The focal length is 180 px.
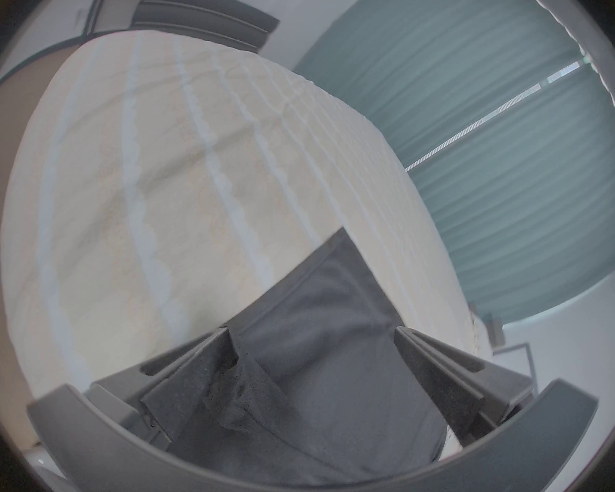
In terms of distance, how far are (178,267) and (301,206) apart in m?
0.146

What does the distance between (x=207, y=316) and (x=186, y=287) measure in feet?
0.081

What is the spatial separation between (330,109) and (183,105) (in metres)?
0.499

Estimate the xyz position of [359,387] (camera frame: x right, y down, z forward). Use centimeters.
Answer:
(5.5, 15.4, 15.7)

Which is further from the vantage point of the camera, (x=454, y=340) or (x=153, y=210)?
(x=454, y=340)

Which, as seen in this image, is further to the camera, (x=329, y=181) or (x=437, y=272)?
(x=437, y=272)

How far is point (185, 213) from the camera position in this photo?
123 millimetres

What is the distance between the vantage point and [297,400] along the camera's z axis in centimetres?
11.5

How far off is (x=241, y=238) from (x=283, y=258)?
0.044 meters

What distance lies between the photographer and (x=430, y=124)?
995 millimetres

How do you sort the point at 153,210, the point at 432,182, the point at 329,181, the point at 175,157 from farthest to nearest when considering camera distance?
the point at 432,182, the point at 329,181, the point at 175,157, the point at 153,210

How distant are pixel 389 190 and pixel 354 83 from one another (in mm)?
1456

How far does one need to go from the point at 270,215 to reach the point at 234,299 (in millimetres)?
89

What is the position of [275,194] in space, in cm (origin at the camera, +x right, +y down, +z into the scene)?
(-3.6, -5.8, 19.2)

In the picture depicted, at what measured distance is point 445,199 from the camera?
1138mm

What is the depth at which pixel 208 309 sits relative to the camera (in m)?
0.111

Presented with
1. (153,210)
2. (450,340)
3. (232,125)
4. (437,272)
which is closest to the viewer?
(153,210)

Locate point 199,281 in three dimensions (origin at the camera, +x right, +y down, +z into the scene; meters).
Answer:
(-0.077, 0.025, 0.114)

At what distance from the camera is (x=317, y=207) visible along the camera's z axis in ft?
0.760

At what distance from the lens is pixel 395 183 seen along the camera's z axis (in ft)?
2.063

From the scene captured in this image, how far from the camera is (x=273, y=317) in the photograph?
0.136m

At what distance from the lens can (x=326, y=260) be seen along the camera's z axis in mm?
198

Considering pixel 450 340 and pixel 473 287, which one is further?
pixel 473 287
